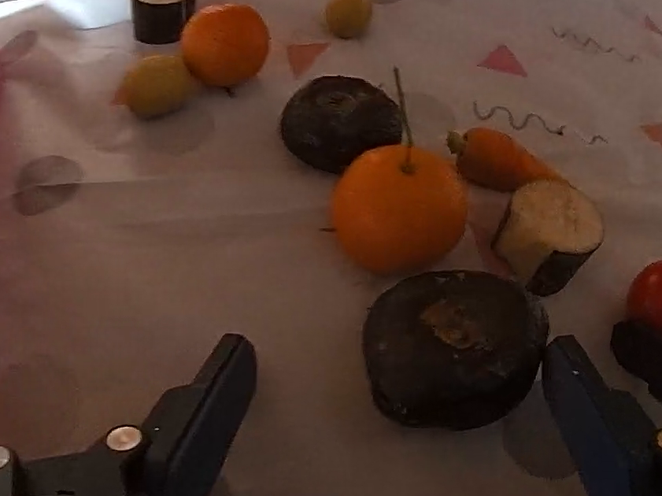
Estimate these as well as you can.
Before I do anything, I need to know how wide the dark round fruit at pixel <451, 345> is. 45 mm or so.
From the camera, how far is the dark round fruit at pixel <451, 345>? Roughly 113 mm from the viewpoint.
